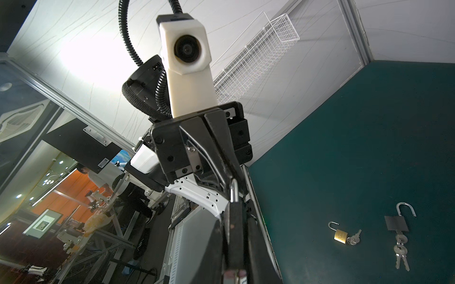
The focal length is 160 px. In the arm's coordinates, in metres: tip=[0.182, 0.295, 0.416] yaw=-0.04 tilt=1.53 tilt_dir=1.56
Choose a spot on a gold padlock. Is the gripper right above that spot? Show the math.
Gold padlock: at (340, 237)
Where the gripper would land: below the picture
Offset right in the picture: about 0.013 m
Offset up in the picture: about 0.160 m
Picture right, in the arm's axes = (cos(yaw), sin(yaw)) = (cos(-0.04), sin(-0.04)) = (0.999, -0.040)
Picture up, in the arm's axes = (-sin(yaw), cos(yaw)) = (0.040, 0.999)
Move = offset right * picture right + offset up * picture up = 0.013 * (0.999, -0.040) + 0.160 * (0.040, 0.999) = (0.019, 0.159) m
Target = tip + move = (0.182, 0.295) + (0.019, 0.159) = (0.201, 0.454) m
Length of the move = sqrt(0.019^2 + 0.159^2) = 0.160 m
Lined up (within 0.02 m)? 0.160 >= 0.02, so no
